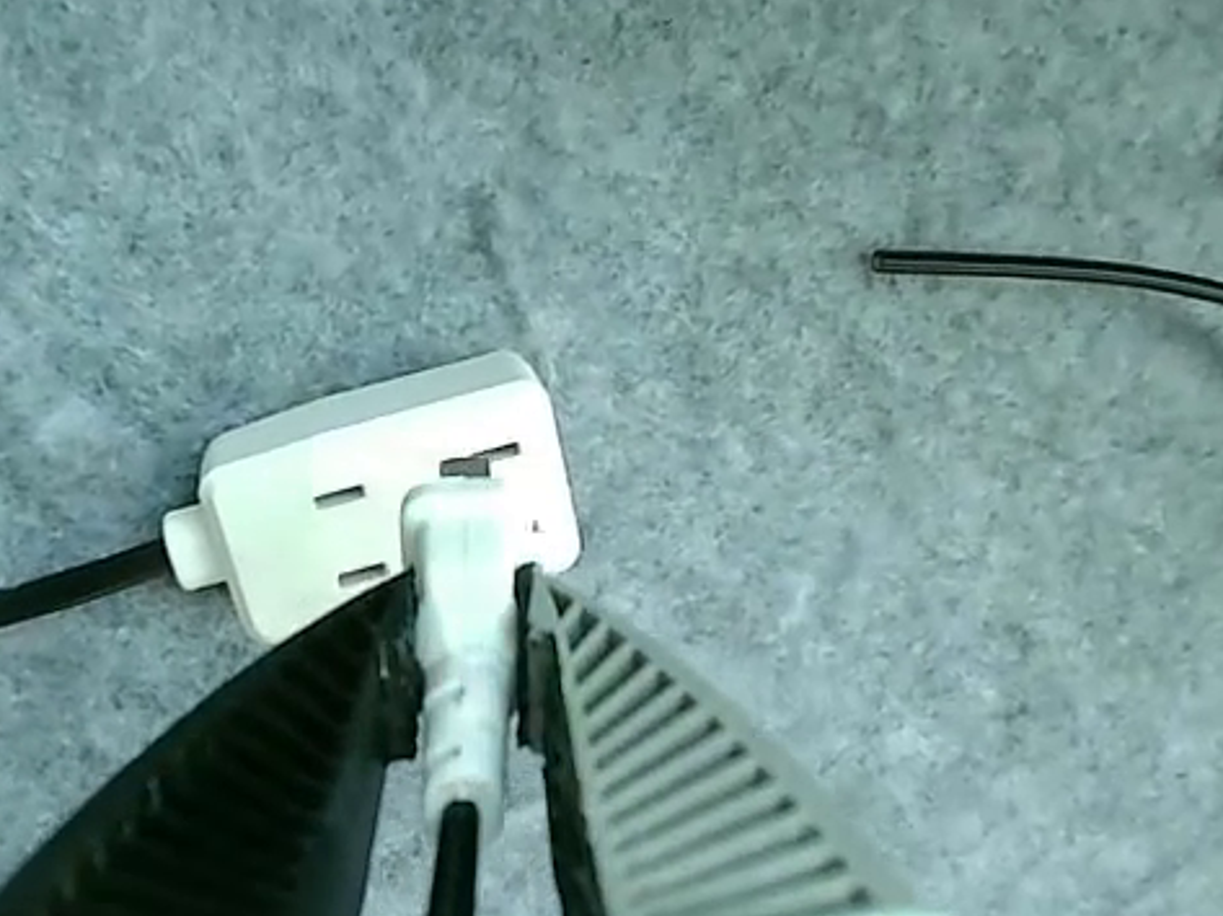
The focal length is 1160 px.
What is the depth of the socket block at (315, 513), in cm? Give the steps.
Actual size ≈ 5.8 cm
Opposite edges: (167, 550), (561, 453)
Apparent size = sqrt((561 - 167)^2 + (550 - 453)^2) = 406 px
Distance from the camera = focal length * actual size / apparent size = 1160 * 5.8 / 406 = 16.6 cm
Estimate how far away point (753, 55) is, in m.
0.175
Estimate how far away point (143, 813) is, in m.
0.091
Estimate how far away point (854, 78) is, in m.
0.180
